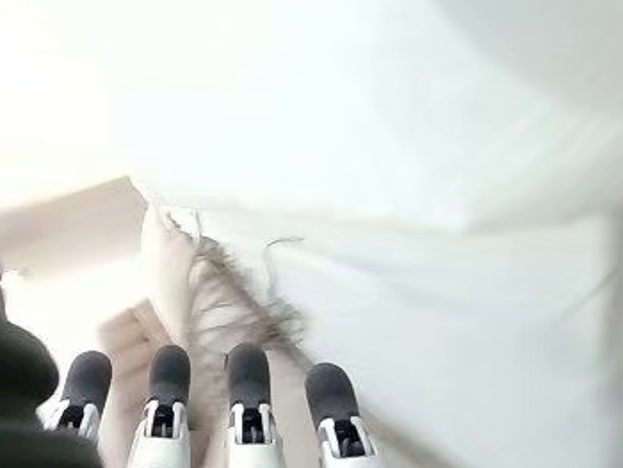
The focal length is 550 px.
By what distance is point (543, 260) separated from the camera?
50.8cm

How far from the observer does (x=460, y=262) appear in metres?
0.581

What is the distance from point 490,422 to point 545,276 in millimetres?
196

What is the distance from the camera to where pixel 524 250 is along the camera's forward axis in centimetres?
51.9

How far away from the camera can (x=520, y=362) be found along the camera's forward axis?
1.854 feet

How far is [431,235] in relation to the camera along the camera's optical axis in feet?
1.984

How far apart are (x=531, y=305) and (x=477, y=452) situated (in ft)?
0.719

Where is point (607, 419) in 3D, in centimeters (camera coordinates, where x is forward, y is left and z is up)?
(53.8, -23.7, -15.7)

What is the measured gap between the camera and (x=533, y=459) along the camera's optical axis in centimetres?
60.0

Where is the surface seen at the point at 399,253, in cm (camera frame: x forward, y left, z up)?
(66.1, -9.3, -2.3)

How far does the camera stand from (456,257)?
0.585 metres

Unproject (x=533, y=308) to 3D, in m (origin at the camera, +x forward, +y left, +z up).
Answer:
(0.533, -0.179, -0.065)

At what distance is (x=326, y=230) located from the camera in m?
0.790

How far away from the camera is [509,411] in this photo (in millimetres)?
599
